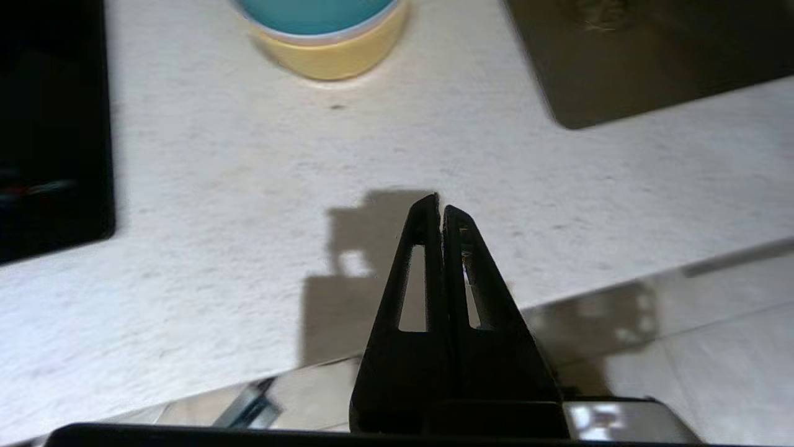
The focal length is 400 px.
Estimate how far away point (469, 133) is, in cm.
26.8
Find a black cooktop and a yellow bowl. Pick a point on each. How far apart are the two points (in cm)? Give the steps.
Black cooktop: pixel (56, 177), depth ≈ 26.7 cm
Yellow bowl: pixel (335, 61), depth ≈ 25.9 cm
Offset across the image ≈ 20.2 cm
Depth offset = 26.7 − 25.9 = 0.8 cm
Straight-line distance = √(offset across the image² + depth offset²) = √(20.2² + 0.8²) = 20.2 cm
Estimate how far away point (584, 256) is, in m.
0.24
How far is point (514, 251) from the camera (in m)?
0.24
